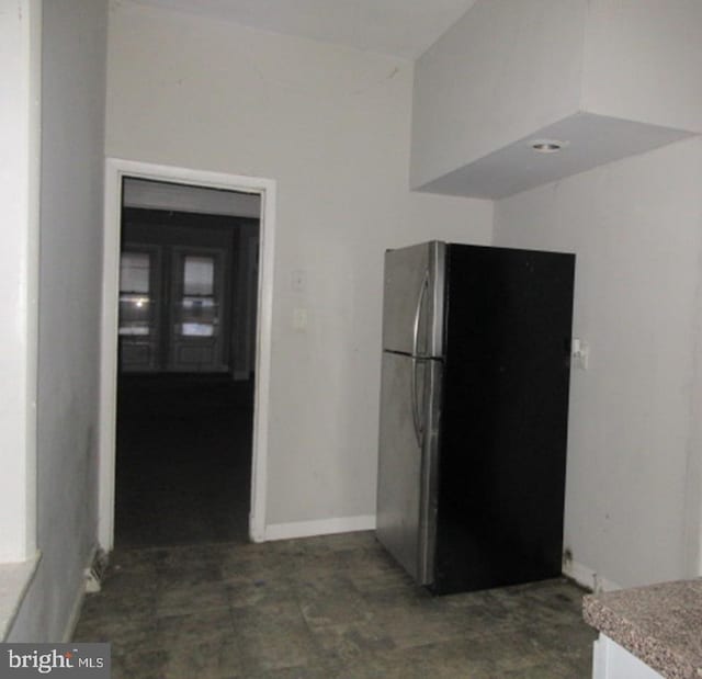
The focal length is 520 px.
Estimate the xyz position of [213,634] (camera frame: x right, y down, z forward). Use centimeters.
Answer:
(-56, 120, 211)

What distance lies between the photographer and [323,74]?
9.86ft

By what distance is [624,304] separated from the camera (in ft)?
7.88

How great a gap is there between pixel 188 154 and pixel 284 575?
7.40ft

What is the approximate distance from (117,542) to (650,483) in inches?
108

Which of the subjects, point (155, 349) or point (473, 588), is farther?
point (155, 349)

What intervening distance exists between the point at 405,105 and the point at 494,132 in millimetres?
987

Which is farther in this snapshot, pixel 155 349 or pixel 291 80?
pixel 155 349

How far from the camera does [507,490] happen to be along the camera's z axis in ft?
8.29

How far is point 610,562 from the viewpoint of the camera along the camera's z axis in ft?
7.96

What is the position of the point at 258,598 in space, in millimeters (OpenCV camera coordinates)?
(-427, 1194, 2400)

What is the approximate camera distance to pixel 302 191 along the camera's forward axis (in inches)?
118

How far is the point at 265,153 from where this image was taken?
2.92 m

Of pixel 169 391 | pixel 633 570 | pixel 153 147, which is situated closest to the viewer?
pixel 633 570

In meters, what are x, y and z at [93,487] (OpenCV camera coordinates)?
(-1.28, 0.74, 2.59)

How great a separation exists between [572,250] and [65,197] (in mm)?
2321

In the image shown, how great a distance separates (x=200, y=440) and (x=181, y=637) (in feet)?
11.1

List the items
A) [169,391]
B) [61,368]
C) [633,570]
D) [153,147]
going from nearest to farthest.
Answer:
1. [61,368]
2. [633,570]
3. [153,147]
4. [169,391]

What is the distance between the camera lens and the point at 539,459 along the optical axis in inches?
102

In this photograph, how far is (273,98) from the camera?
115 inches

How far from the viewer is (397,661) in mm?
1966

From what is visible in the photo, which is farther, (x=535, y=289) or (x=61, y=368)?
(x=535, y=289)

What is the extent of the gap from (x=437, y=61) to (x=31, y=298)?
8.18 ft
